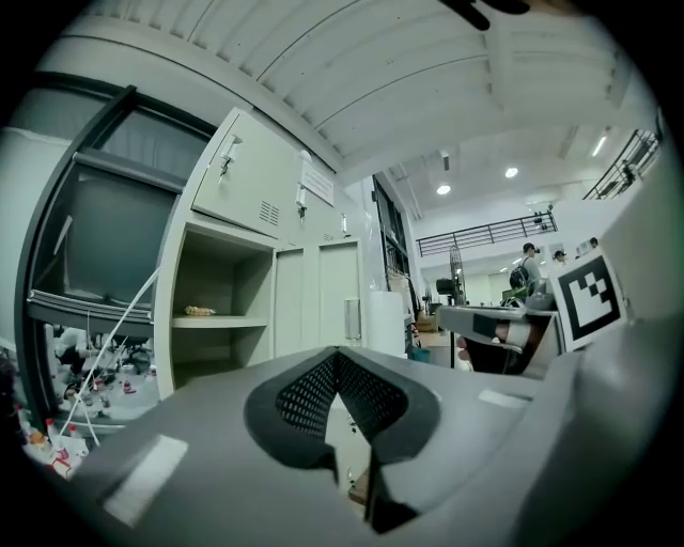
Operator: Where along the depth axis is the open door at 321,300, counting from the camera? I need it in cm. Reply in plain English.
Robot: The open door at 321,300 lies at roughly 39.6 centimeters from the camera.
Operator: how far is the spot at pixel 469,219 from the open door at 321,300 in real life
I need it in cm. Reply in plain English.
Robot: The vector from the open door at 321,300 to the spot at pixel 469,219 has a length of 694.6 centimeters.
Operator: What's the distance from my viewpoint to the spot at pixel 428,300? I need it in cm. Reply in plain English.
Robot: Measured from the camera, the spot at pixel 428,300 is 510.1 centimeters away.
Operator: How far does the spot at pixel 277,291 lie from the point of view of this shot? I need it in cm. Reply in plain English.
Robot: The camera sees the spot at pixel 277,291 at a depth of 44.0 centimeters.
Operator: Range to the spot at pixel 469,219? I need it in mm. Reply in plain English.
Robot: Along the camera's viewing axis, the spot at pixel 469,219 is 4894 millimeters out.
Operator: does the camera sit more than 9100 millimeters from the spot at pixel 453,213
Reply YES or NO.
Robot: NO
